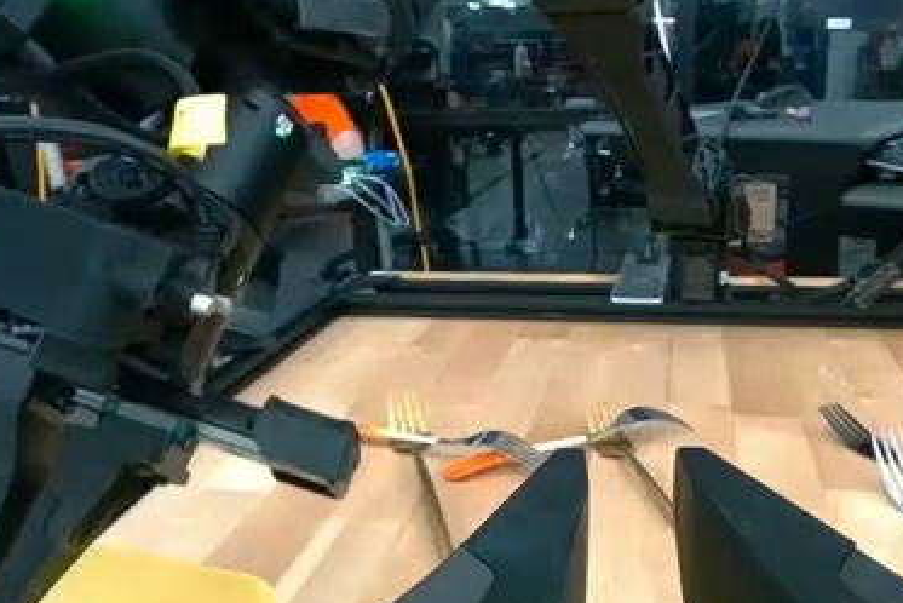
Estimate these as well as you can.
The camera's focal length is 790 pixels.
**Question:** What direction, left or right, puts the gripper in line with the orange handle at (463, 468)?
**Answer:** Left

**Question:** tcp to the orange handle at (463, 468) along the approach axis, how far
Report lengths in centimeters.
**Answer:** ~33.8cm

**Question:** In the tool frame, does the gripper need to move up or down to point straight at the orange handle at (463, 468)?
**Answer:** Down

